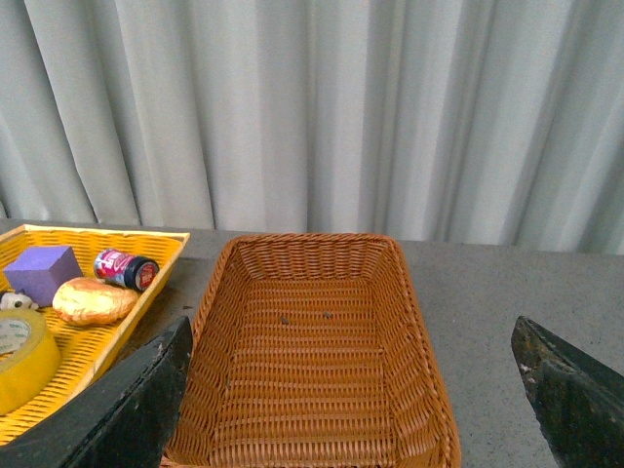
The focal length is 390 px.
If this image is rotated 90 degrees clockwise, would the tape end up above or below the gripper?
a: above
b: below
=> a
To push the tape off the nearer of the photo's left and right edges, which side of it do I poke, right or left?
a: left
b: right
=> b
